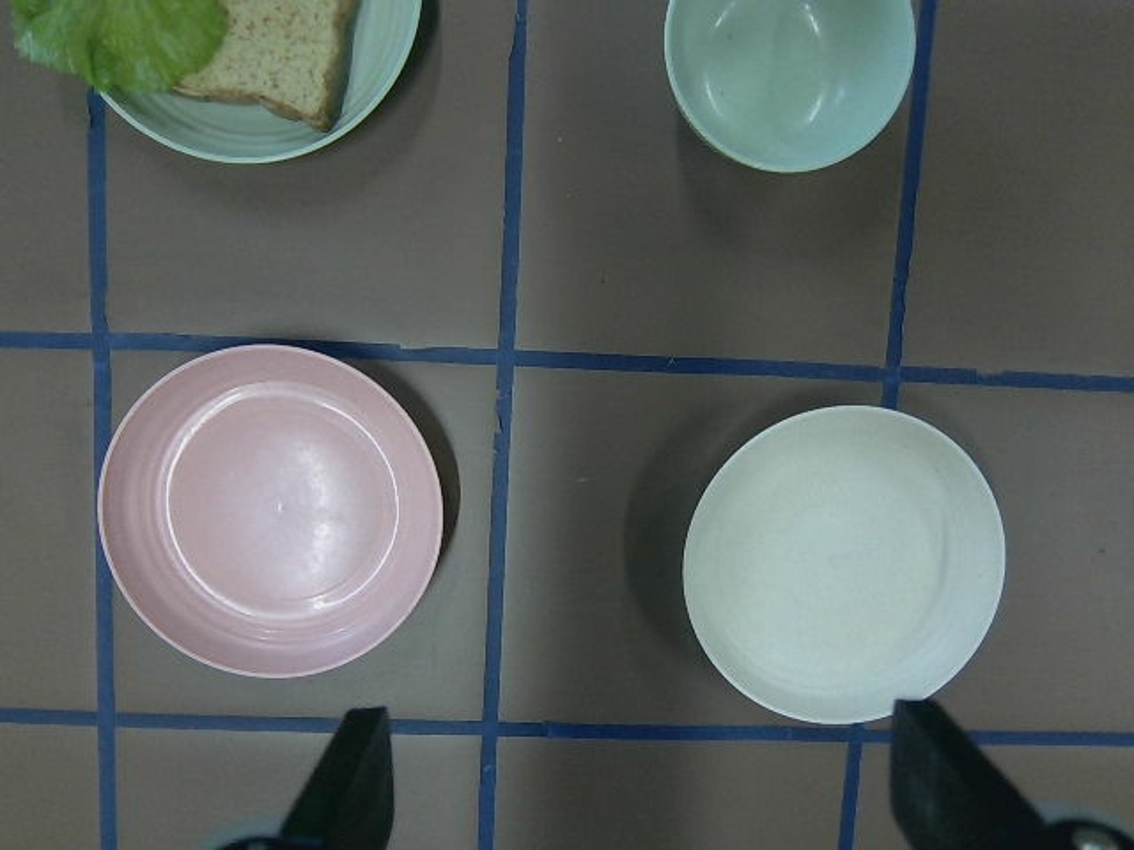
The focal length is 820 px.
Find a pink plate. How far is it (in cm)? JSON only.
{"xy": [270, 491], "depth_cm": 50.7}
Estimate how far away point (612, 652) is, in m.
0.532
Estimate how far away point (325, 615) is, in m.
0.515
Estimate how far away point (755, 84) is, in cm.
48.8
